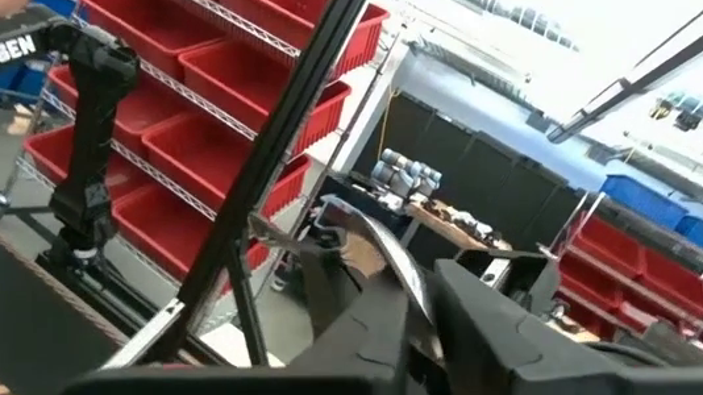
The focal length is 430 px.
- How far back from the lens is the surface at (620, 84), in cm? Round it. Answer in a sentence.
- The surface at (620, 84) has a depth from the camera of 269 cm.
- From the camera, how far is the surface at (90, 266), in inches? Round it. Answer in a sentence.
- The surface at (90, 266) appears at a camera distance of 30 in.
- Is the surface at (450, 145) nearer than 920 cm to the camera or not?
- Yes
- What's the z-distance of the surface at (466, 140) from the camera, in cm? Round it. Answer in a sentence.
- The camera sees the surface at (466, 140) at a depth of 407 cm.
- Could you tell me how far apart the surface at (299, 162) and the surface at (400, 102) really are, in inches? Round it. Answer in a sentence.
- In the real scene, the surface at (299, 162) and the surface at (400, 102) are separated by 107 in, point to point.
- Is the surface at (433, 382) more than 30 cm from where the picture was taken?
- No
